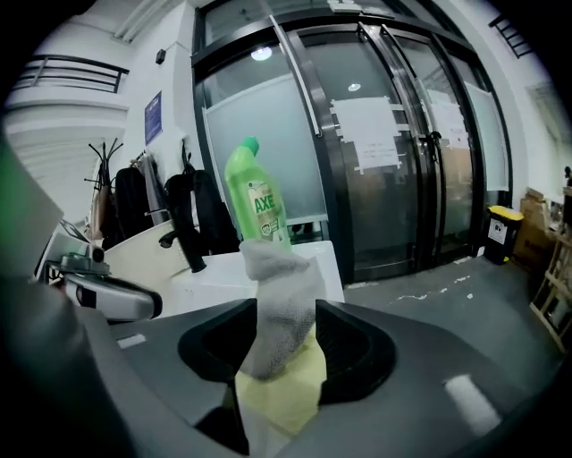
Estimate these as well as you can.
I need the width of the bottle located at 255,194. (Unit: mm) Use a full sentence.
The estimated width of the bottle located at 255,194 is 72 mm.

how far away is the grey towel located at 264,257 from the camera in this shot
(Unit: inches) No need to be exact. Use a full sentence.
The depth of the grey towel located at 264,257 is 7 in.

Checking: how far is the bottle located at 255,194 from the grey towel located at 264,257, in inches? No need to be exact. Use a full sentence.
The straight-line distance between the bottle located at 255,194 and the grey towel located at 264,257 is 3 in.

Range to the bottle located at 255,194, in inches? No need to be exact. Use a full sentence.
Along the camera's viewing axis, the bottle located at 255,194 is 7 in out.

